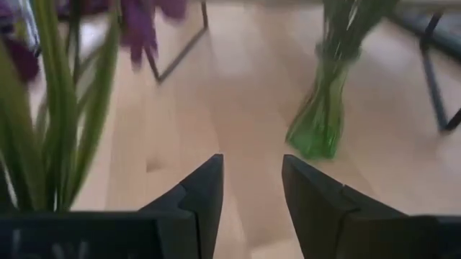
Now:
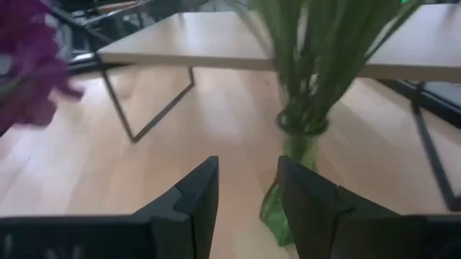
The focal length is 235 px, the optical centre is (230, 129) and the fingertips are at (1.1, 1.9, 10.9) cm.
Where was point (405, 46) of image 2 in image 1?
out of view
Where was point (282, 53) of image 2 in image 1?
out of view
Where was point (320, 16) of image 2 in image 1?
out of view
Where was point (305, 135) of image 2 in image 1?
[338, 62]
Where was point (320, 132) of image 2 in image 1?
[354, 59]
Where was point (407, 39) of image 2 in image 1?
out of view
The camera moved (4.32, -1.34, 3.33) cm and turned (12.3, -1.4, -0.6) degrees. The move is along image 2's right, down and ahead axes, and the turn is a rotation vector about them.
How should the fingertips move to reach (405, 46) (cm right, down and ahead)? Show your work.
Match in image 1: out of view, so can't triangulate
Estimated depth ≈ 19.6 cm
Right of the camera ≈ 14.9 cm
Down from the camera ≈ -7.0 cm
Offset = (right, down, depth) - fingertips = (14.9, -7.0, 19.6) - (1.1, 1.9, 10.9) = (13.8, -8.9, 8.7) cm
Is that point where the fingertips would close? no
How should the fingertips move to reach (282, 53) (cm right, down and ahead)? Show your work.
Match in image 1: out of view, so can't triangulate
Estimated depth ≈ 14.2 cm
Right of the camera = (x - centre x) * depth / focal length = (282 - 230) * 14.2 / 235 = 3.1 cm
Down from the camera = (y - centre y) * depth / focal length = (53 - 129) * 14.2 / 235 = -4.6 cm
Offset = (right, down, depth) - fingertips = (3.1, -4.6, 14.2) - (1.1, 1.9, 10.9) = (2.0, -6.5, 3.3) cm
Is that point where the fingertips would close? no
